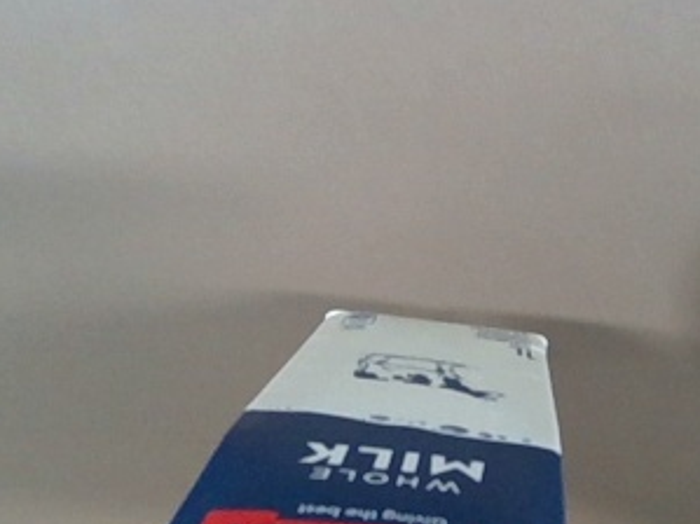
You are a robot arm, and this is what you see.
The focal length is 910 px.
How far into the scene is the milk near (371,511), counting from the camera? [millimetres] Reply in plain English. Somewhere near 156 millimeters.
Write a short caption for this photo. An upside-down whole milk carton sits against a plain beige-grey background.
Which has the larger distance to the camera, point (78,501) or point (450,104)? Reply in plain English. Looks like point (78,501).
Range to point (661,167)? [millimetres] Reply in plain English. 358 millimeters from the camera.
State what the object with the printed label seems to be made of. It seems to be made of coated paperboard.
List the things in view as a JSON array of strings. ["milk carton", "plain beige-grey surface"]
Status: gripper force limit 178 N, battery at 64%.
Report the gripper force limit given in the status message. The gripper force limit is 178 N.
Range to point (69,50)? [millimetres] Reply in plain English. Its depth is about 396 millimeters.
